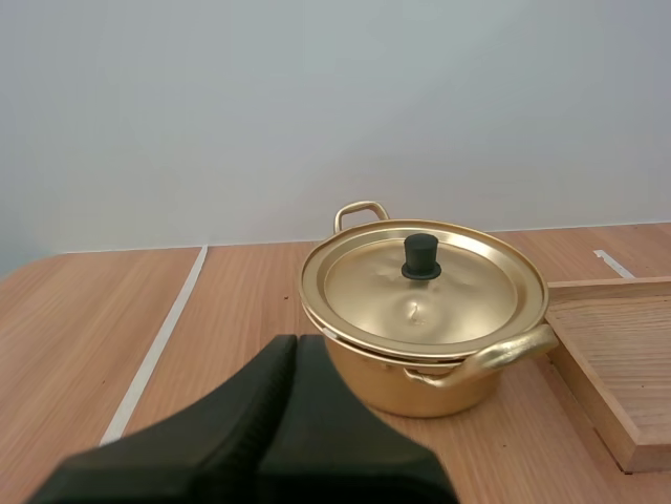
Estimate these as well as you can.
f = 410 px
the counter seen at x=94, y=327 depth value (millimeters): 371
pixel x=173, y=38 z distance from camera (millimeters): 387
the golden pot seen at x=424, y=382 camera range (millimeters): 229
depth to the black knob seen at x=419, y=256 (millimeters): 273
